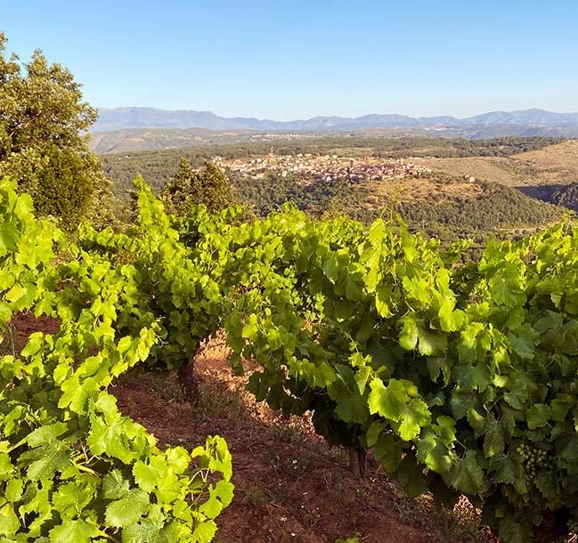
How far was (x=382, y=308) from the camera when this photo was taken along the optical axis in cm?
324

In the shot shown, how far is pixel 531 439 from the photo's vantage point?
3.55 meters

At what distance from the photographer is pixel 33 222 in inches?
183

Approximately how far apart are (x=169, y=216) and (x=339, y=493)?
7.50 m

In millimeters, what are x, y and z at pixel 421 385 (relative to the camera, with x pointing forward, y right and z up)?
(3905, 1023, -877)

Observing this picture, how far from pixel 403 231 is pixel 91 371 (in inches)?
81.0

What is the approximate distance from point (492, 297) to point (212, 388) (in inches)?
231

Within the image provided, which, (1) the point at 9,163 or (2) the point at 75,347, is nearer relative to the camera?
(2) the point at 75,347

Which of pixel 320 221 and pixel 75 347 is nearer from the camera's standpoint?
pixel 75 347

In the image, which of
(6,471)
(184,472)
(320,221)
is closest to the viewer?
(6,471)

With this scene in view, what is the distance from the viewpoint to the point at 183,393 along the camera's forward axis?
8.13m

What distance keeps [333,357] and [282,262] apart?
5.25 metres

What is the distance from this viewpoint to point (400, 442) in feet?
12.3

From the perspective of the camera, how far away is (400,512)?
5745mm

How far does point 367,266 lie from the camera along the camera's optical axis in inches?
124

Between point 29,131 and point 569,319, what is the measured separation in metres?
21.9

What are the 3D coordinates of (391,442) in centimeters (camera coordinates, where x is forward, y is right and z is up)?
(377, 76, -126)

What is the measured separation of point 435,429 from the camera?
348 cm

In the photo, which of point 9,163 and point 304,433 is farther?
point 9,163

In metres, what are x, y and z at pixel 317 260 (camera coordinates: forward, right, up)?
(3.86, 0.22, 0.09)

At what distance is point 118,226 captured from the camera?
2566cm

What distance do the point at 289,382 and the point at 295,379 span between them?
0.25 feet

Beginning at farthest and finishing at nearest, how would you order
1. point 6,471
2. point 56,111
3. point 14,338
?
point 56,111, point 14,338, point 6,471
